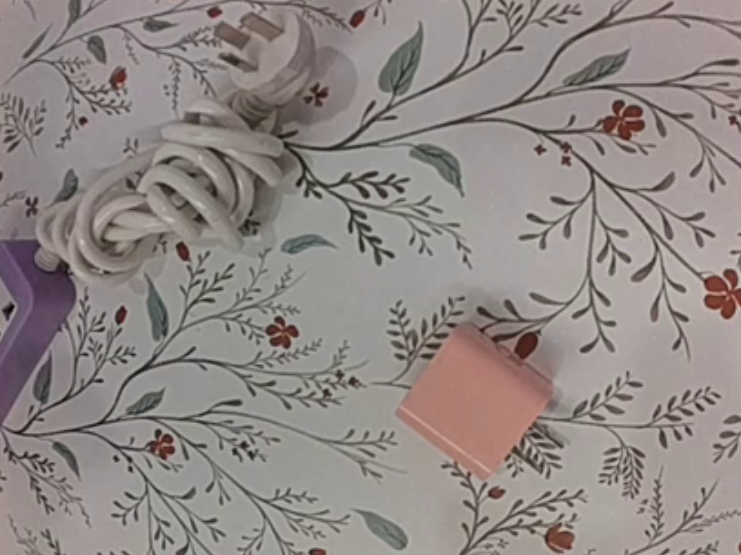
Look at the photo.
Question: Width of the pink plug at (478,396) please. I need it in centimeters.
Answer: 4.1

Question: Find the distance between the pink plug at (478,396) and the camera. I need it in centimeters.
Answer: 21.3

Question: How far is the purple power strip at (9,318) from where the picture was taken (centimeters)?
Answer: 27.3

